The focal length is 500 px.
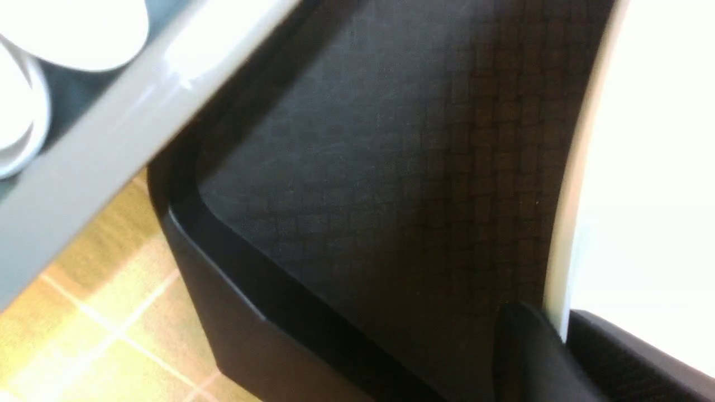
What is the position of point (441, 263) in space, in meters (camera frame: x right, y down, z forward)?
(0.034, 0.023, 0.209)

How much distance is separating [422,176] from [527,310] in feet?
0.318

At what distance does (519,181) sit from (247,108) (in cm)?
11.3

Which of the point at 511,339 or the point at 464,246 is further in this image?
the point at 464,246

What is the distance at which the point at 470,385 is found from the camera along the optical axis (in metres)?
0.222

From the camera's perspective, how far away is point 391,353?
211mm

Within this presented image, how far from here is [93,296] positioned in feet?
0.608

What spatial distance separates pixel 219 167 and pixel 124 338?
0.245 feet

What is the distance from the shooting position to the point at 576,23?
7.95 inches

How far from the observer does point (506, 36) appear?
0.645 feet

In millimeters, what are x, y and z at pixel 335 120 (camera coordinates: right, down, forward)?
(-9, -32, 187)

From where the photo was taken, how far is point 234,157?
18.2 centimetres

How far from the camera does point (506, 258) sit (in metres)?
0.215

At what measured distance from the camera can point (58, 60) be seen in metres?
0.142

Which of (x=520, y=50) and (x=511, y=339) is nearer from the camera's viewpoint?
(x=511, y=339)

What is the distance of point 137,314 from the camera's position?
0.190 m

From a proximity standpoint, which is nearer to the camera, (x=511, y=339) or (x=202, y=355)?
(x=511, y=339)

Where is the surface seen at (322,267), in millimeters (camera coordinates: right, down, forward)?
(-15, 23, 197)

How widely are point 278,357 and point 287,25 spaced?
12.0 centimetres

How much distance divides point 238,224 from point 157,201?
0.029m

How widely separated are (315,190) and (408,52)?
0.062 meters
